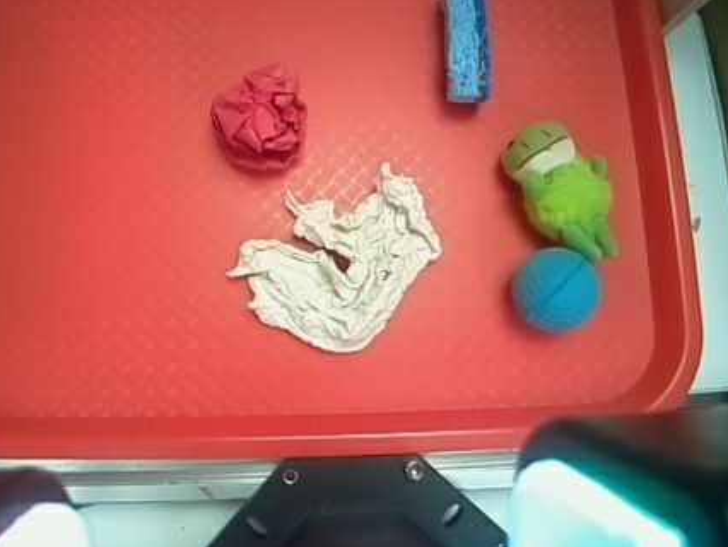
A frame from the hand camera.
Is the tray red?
Yes, the tray is red.
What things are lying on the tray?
Crumpled red paper, a wrinkled white item, a blue sponge-like block, a green plush toy and a blue ball
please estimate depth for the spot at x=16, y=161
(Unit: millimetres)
284 mm
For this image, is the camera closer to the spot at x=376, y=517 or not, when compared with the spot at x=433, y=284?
yes
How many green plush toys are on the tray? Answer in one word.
One
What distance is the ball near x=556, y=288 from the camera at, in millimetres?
270 mm
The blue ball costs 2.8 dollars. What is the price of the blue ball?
2.8 dollars
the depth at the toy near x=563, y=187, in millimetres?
281 mm
